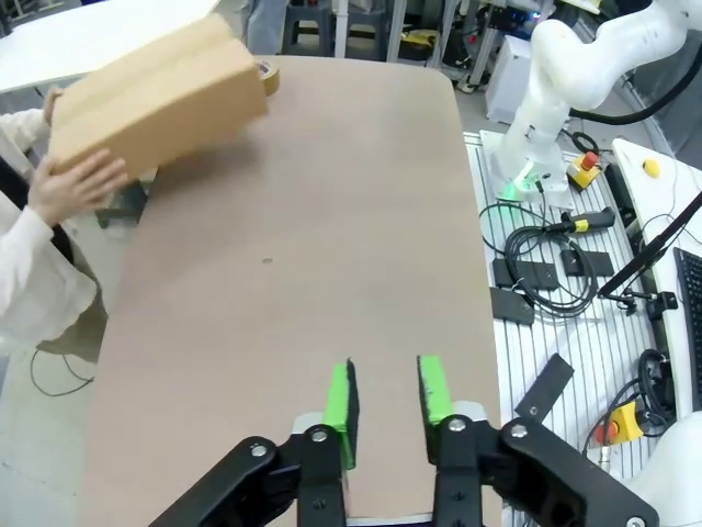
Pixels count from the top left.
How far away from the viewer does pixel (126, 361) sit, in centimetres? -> 51.0 cm
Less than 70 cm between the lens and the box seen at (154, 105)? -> yes
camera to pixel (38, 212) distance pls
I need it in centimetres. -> 43.0 cm
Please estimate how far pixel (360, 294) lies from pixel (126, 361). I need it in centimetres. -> 36.6 cm
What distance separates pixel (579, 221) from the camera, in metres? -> 0.838 m
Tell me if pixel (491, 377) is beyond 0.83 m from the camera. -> no
